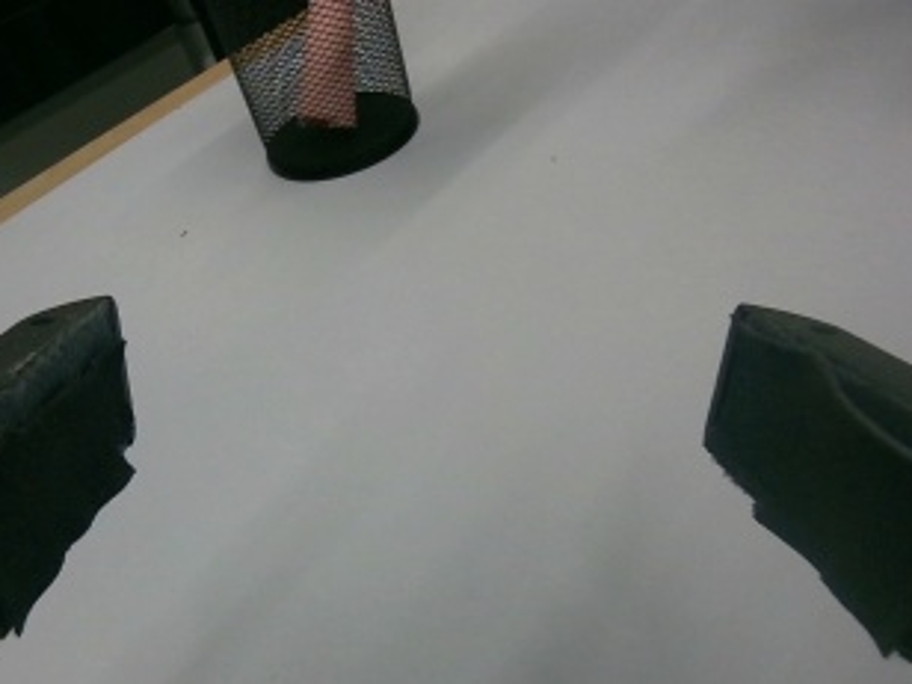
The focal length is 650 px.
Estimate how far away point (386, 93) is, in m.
0.310
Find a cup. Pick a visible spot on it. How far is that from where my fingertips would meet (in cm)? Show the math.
Where the fingertips would meet: pixel (430, 366), depth ~ 11.2 cm
Cup: pixel (324, 81), depth ~ 29.3 cm
Forward = object depth - fingertip depth = 29.3 - 11.2 = 18.1 cm
Right of the fingertips ~ -3.2 cm
Down from the fingertips ~ -12.7 cm
Total distance = sqrt(forward**2 + right**2 + down**2) = sqrt(18.1**2 + (-3.2)**2 + (-12.7)**2) = 22.3 cm
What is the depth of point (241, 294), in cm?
26.8
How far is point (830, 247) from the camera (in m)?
0.204
